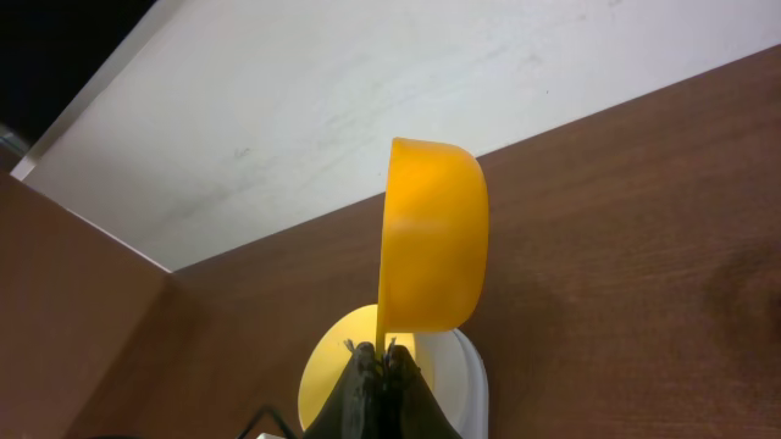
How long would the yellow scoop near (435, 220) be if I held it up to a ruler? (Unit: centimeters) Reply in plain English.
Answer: Probably 5.0 cm.
